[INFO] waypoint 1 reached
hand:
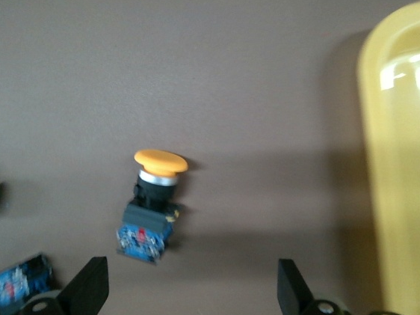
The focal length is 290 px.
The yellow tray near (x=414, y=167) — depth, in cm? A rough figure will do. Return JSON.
{"result_cm": 21}
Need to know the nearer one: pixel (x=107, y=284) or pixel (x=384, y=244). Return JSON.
{"result": "pixel (x=107, y=284)"}
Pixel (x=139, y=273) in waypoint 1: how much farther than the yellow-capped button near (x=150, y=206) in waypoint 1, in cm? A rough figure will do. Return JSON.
{"result_cm": 3}
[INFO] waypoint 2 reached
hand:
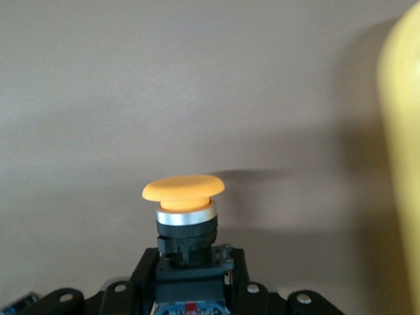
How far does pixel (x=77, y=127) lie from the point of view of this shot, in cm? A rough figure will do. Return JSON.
{"result_cm": 21}
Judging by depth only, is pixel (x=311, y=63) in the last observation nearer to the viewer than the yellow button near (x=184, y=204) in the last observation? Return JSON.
{"result": false}
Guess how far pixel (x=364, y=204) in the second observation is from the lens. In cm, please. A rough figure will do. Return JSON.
{"result_cm": 17}
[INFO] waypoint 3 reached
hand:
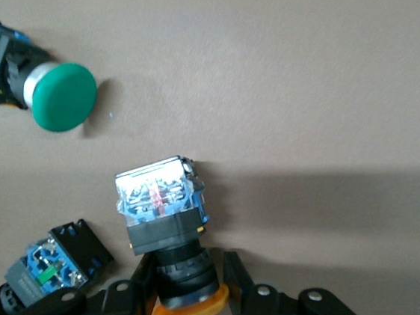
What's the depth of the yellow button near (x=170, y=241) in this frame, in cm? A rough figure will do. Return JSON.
{"result_cm": 13}
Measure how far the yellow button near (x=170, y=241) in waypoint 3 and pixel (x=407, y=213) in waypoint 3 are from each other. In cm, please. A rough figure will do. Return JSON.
{"result_cm": 12}
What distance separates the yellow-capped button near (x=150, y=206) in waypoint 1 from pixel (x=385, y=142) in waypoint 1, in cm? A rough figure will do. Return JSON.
{"result_cm": 17}
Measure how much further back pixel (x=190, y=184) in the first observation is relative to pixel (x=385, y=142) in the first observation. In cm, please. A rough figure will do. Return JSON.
{"result_cm": 5}
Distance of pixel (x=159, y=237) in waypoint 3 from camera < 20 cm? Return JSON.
{"result": true}
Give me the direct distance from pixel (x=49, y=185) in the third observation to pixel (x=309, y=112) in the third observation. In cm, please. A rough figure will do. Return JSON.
{"result_cm": 16}
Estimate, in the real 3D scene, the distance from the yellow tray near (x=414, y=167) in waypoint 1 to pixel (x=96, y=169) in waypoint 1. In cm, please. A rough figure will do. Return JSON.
{"result_cm": 25}
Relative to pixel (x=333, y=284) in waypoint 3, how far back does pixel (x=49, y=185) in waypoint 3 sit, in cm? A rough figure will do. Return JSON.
{"result_cm": 3}
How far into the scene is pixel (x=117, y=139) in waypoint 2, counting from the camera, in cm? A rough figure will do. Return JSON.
{"result_cm": 20}
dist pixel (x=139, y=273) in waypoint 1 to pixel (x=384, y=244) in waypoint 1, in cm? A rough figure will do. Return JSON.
{"result_cm": 19}
